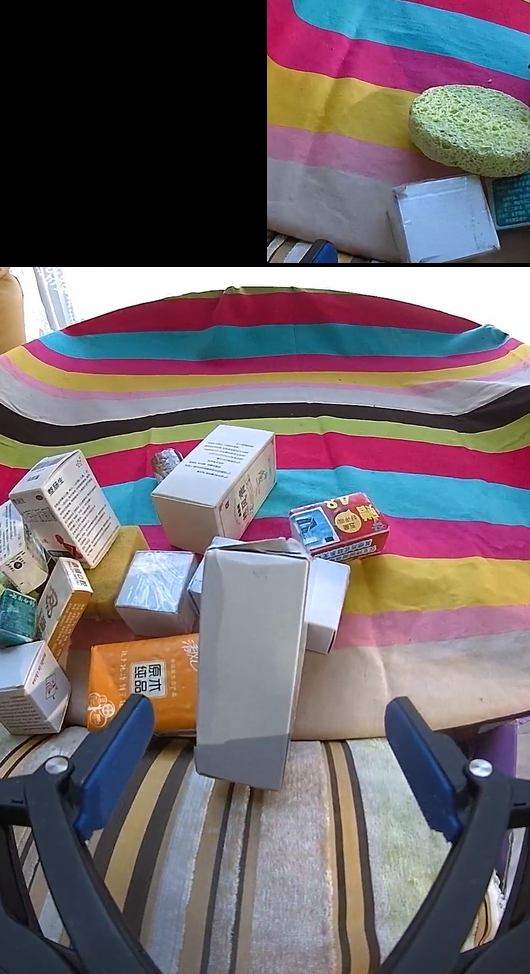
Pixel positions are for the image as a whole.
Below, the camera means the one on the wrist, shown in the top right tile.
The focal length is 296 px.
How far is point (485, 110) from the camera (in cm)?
17.2
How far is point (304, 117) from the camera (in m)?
0.172
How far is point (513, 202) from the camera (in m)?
0.150
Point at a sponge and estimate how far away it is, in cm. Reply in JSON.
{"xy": [478, 130], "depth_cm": 15.4}
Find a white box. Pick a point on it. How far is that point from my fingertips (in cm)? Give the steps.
Where the fingertips would meet: at (442, 238), depth ≈ 13.1 cm
White box: at (444, 223), depth ≈ 13.4 cm
Forward = object depth − fingertip depth = 13.4 − 13.1 = 0.3 cm
Right of the fingertips ≈ 0.1 cm
Down from the fingertips ≈ -0.6 cm
Total distance = √(forward² + right² + down²) = √(0.3² + 0.1² + (-0.6)²) = 0.7 cm
